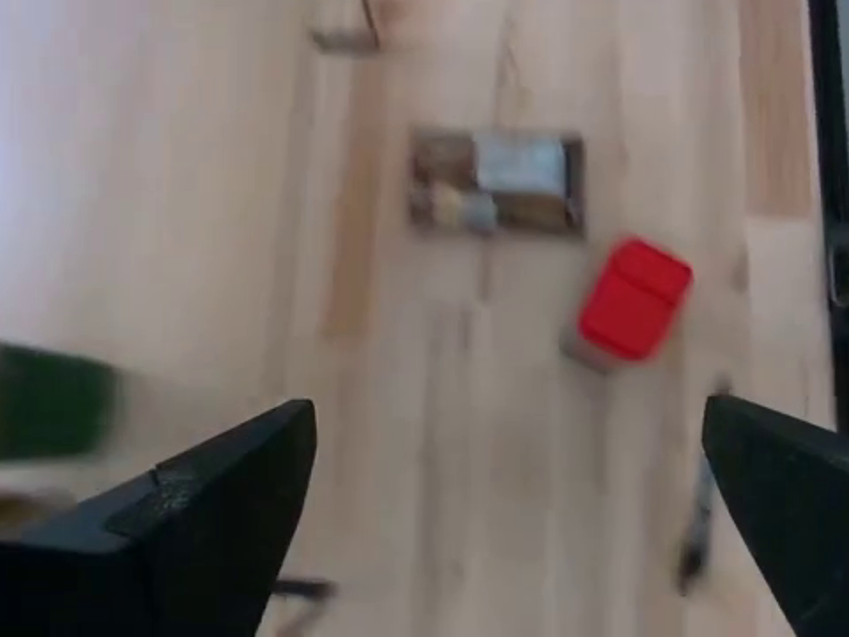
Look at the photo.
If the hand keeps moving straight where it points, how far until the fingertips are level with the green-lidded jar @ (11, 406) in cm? About 18.1 centimetres
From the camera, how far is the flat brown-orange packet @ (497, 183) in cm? About 40.9 centimetres
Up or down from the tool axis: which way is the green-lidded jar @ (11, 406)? Down
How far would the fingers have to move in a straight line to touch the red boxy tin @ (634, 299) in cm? About 23.1 centimetres
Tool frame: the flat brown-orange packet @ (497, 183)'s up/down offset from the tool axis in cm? 0.9 centimetres up
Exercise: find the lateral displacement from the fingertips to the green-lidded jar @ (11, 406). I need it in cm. 25.3 centimetres left
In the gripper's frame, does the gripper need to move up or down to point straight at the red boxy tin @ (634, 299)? Down
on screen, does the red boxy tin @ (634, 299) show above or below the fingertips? Above
